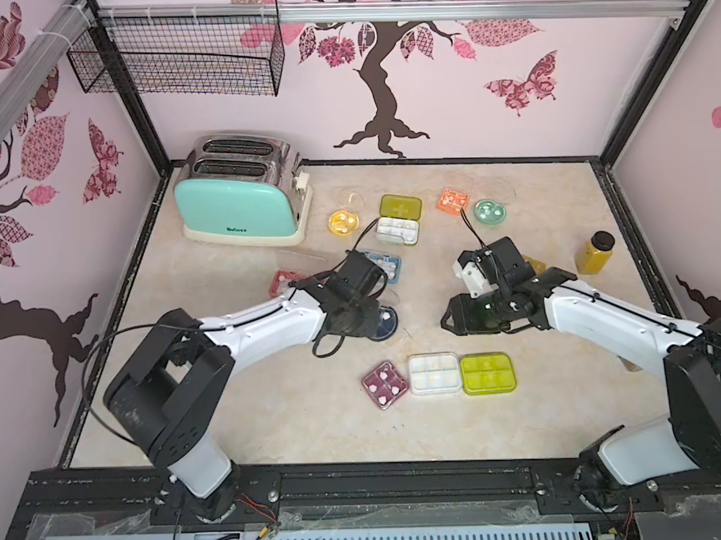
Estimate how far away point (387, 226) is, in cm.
109.1
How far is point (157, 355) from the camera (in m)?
0.467
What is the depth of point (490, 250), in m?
0.728
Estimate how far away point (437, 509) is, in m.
0.740
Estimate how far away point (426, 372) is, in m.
0.870
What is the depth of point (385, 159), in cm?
126.2
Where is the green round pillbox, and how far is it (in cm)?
(488, 211), 112.7 cm
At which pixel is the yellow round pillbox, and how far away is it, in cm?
(343, 223), 109.6 cm
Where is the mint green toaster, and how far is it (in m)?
(243, 190), 0.978 m
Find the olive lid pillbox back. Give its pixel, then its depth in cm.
(398, 221), 110.3 cm
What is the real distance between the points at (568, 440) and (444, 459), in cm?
21.8
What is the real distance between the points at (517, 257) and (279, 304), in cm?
36.9
